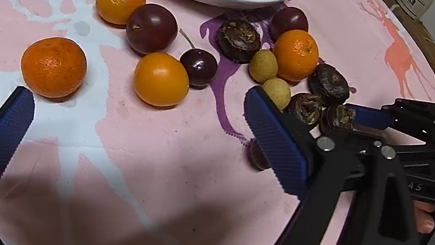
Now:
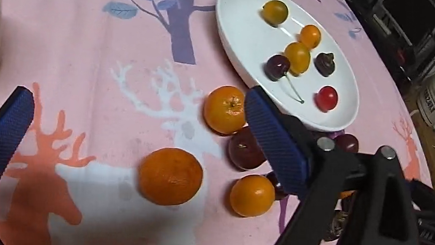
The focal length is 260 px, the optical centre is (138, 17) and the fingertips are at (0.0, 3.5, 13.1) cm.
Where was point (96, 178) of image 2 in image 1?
out of view
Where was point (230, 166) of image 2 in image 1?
[132, 54]
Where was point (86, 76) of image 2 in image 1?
out of view
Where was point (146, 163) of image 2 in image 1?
[24, 56]
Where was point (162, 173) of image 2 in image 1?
[35, 59]
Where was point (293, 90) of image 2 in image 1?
out of view
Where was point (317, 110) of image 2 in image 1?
out of view
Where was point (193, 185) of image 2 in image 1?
[65, 63]
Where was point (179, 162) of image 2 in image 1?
[50, 44]
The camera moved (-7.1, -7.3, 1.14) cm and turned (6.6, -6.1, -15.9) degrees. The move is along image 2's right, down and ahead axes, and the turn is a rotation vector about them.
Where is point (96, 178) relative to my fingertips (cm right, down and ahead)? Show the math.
Match in image 1: out of view, so can't triangulate
Depth by eye ≈ 15.1 cm
Right of the camera ≈ -2.9 cm
Down from the camera ≈ 10.9 cm
From the fingertips = (right, down, depth) − fingertips = (-2.9, 10.9, 15.1) − (0.0, 3.5, 13.1) = (-2.9, 7.4, 2.0) cm
If I closed now, would that point be between the fingertips? no
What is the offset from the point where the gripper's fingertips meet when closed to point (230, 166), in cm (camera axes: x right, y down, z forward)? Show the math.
Match in image 1: (132, 54)
Lens distortion: too large to triangulate
Depth by eye ≈ 18.5 cm
Right of the camera ≈ 7.8 cm
Down from the camera ≈ 12.6 cm
From the fingertips = (right, down, depth) − fingertips = (7.8, 12.6, 18.5) − (0.0, 3.5, 13.1) = (7.8, 9.1, 5.4) cm
If I closed now, would that point be between the fingertips? no
